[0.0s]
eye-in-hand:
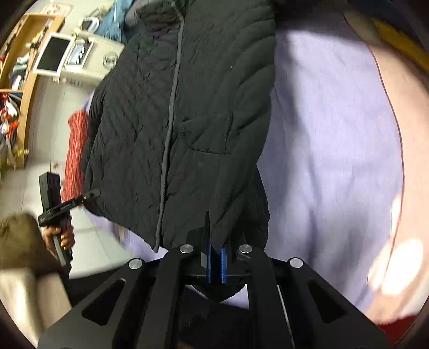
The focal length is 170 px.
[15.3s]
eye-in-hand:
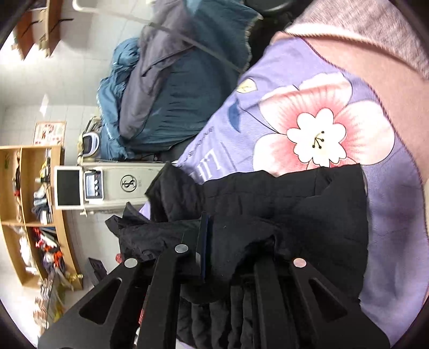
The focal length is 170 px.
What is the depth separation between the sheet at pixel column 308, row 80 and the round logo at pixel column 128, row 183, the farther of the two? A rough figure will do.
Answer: 100 centimetres
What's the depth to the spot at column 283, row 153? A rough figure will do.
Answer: 18 centimetres
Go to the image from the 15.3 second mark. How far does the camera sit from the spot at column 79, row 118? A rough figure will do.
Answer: 171 centimetres
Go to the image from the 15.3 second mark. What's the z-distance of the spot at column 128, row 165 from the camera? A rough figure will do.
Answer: 116 centimetres
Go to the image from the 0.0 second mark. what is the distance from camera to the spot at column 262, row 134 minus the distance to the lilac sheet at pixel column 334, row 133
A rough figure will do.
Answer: -3 centimetres
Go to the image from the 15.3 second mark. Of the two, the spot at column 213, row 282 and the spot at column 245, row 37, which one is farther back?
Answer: The spot at column 245, row 37
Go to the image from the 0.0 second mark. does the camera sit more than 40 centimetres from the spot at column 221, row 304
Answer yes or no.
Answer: No
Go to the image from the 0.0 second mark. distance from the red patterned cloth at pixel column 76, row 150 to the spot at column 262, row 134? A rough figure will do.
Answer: 86 centimetres
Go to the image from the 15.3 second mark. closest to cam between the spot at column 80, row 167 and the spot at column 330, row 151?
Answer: The spot at column 330, row 151
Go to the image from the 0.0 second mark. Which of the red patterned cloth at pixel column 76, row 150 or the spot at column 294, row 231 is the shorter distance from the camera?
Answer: The spot at column 294, row 231
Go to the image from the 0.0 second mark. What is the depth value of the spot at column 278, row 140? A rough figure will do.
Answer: 17 centimetres
